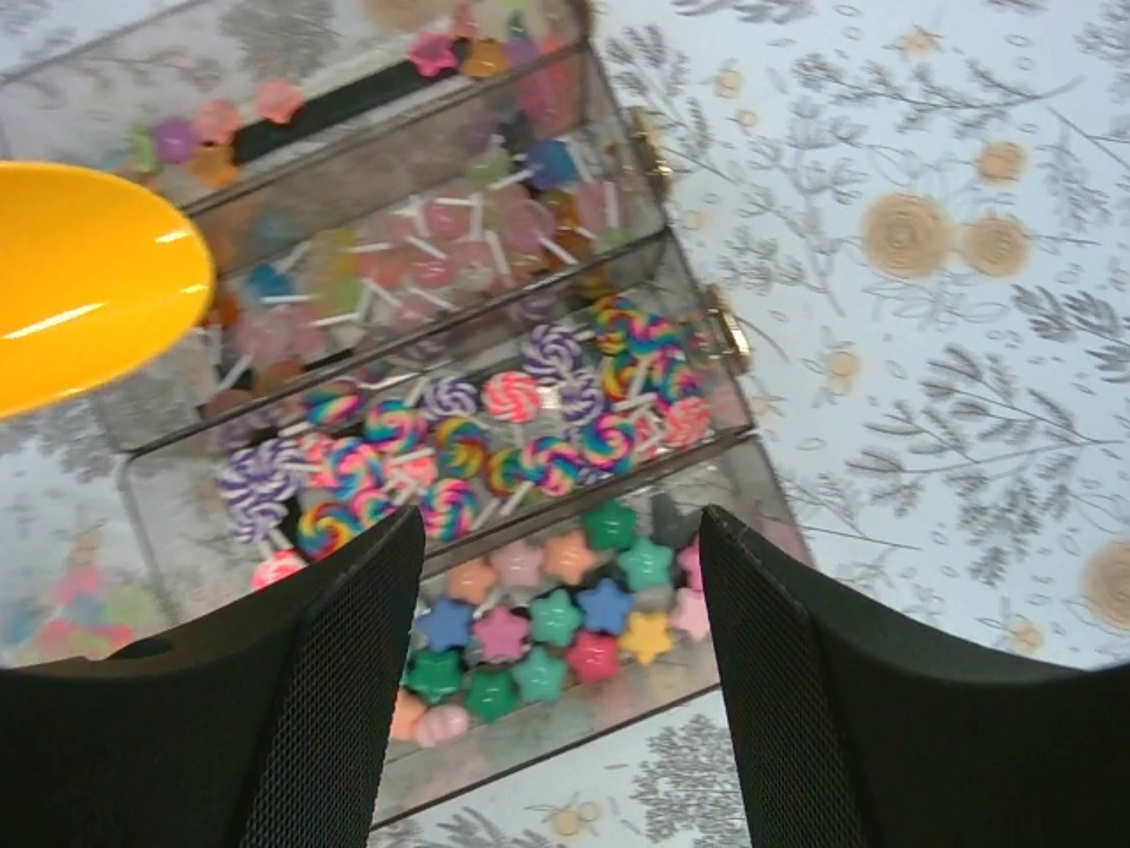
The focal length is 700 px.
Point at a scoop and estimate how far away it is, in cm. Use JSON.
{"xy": [108, 278], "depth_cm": 17.0}
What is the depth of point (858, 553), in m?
0.305
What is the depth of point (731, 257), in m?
0.315
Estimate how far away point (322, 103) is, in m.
0.325
